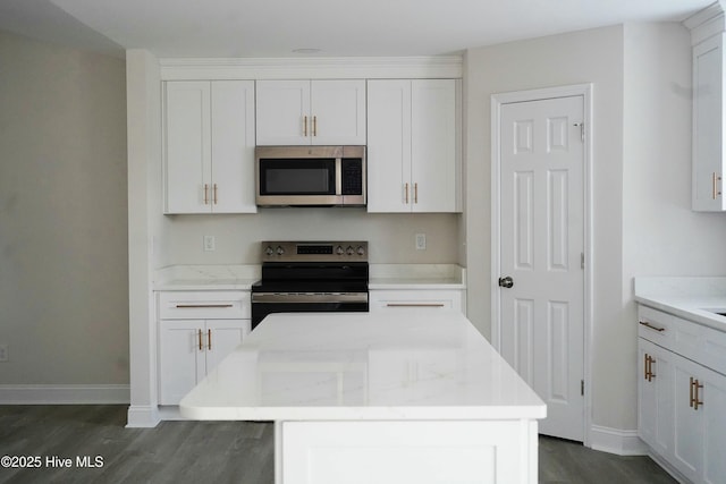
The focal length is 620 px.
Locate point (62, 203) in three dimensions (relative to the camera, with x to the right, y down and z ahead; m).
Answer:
(-2.10, -0.27, 4.32)

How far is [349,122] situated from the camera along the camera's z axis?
4.10 metres

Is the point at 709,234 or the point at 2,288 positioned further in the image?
the point at 2,288

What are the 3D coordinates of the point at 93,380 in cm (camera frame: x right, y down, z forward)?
(-190, 97, 434)

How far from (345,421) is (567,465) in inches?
87.2

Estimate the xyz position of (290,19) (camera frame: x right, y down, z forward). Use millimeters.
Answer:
(-390, -1202, 3336)

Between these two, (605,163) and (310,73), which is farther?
(310,73)

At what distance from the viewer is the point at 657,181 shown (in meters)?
3.31

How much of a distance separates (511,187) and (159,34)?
2248 mm

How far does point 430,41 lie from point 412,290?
5.04ft

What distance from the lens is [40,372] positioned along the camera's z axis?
4.34 metres

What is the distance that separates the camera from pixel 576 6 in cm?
307

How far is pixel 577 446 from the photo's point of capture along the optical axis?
3.45 meters

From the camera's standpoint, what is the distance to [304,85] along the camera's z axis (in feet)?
13.4

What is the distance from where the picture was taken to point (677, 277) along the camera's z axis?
331cm

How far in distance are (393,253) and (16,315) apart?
2.70 meters

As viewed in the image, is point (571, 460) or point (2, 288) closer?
point (571, 460)

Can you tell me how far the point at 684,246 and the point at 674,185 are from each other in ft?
1.09

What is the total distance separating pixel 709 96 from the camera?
308cm

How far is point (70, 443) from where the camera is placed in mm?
3508

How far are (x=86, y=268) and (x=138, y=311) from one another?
721 mm
